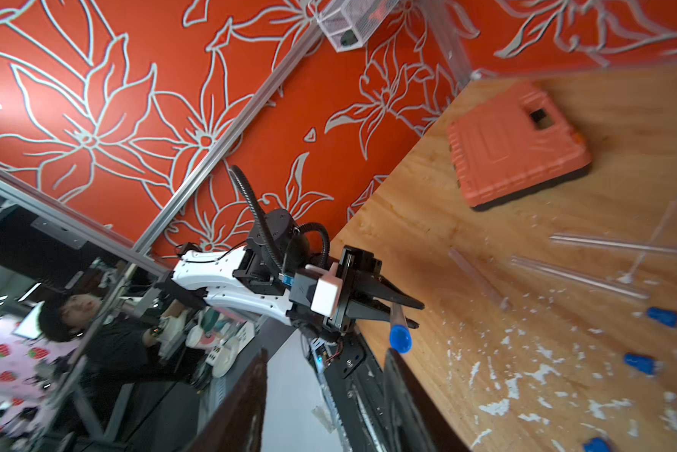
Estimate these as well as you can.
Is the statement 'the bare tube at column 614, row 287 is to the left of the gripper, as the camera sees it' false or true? false
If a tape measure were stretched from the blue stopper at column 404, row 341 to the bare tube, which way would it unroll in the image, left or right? right
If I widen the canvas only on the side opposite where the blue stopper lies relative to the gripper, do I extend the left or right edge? left
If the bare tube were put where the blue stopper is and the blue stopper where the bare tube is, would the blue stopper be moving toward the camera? no
